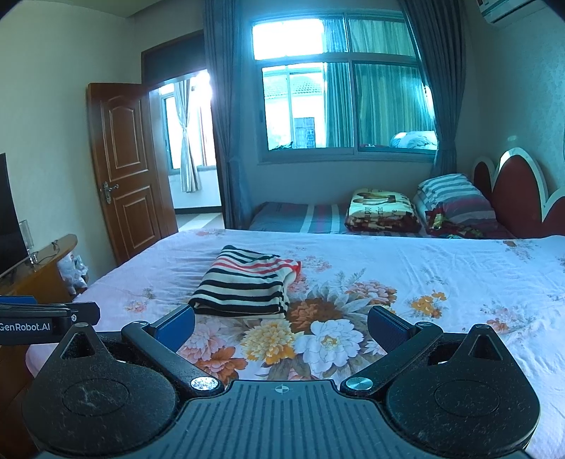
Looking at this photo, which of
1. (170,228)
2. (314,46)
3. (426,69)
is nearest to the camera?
(426,69)

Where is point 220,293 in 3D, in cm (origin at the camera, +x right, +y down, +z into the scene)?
(-13.5, 11.0, 56.6)

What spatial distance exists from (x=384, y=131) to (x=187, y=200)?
3122mm

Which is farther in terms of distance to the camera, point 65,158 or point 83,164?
point 83,164

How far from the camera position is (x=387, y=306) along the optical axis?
0.543 metres

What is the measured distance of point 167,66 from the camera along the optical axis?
2.025m

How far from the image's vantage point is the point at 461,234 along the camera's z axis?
1.394 meters

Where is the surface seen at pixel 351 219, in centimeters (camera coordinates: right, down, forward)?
(45.4, -16.1, 166.4)

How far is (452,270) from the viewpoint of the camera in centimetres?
64.8

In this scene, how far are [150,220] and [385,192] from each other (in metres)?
2.217

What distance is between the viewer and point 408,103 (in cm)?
194.6

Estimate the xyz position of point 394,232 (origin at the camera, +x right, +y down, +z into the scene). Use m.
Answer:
(0.720, -0.071, 1.575)

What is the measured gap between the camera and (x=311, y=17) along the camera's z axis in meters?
1.677

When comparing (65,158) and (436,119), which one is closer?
(65,158)

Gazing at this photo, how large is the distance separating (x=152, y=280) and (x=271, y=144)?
6.433ft

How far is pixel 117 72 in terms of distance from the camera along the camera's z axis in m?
1.791

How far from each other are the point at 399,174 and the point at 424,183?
9.85 inches

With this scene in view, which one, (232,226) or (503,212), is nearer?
(503,212)

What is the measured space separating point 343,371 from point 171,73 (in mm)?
2792

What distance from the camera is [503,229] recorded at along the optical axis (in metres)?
1.335

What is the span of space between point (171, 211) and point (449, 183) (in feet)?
8.969

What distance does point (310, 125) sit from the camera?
226.2 centimetres

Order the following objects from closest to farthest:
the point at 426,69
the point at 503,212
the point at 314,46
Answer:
the point at 503,212
the point at 426,69
the point at 314,46
